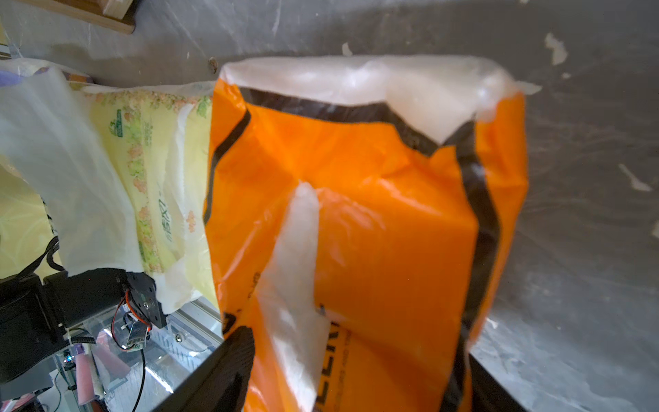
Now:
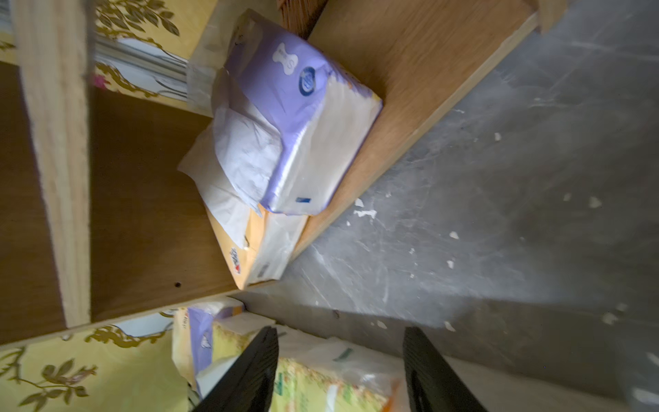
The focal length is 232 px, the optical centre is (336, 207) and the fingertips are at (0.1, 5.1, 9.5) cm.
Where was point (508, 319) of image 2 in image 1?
[415, 22]
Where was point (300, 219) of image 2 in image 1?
out of view
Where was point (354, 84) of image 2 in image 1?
out of view
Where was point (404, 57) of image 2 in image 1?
out of view
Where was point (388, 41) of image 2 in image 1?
out of view
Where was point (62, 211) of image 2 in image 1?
out of view
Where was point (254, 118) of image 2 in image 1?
out of view
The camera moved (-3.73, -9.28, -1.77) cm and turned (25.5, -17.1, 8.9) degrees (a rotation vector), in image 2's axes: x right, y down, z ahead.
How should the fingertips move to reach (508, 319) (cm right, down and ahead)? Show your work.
Match in image 1: (415, 22)
Lens distortion: small
Corrected for the turn = (415, 22) rotated by (-25.5, 17.1, -8.9) degrees = (454, 128)
Shift in y = 128 - 319 = -191 px
Pixels from centre = 128 - 207 = -79 px
Depth = (focal length * move down - pixels from centre * move ahead) / shift = (232 * (-9.28) - (-79) * (-1.77)) / (-191) = (-2152.96 - 139.83) / (-191) = -2292.79 / (-191) = 12.0 cm
Right of the camera: about 8.9 cm
Down from the camera: about 5.4 cm
From the fingertips = (right, down, depth) - fingertips = (8.9, 5.4, 12.0) - (0.1, 5.1, 9.5) = (8.8, 0.3, 2.5) cm
Is that point where the fingertips would close? no
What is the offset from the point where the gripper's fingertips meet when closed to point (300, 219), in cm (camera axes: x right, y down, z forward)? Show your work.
Match in image 1: out of view, so can't triangulate
Depth by eye: about 20.1 cm
Right of the camera = (x - centre x) * depth / focal length = (300 - 336) * 20.1 / 232 = -3.1 cm
Down from the camera = (y - centre y) * depth / focal length = (219 - 207) * 20.1 / 232 = 1.0 cm
From the fingertips = (right, down, depth) - fingertips = (-3.1, 1.0, 20.1) - (0.1, 5.1, 9.5) = (-3.2, -4.1, 10.6) cm
Is that point where the fingertips would close? no
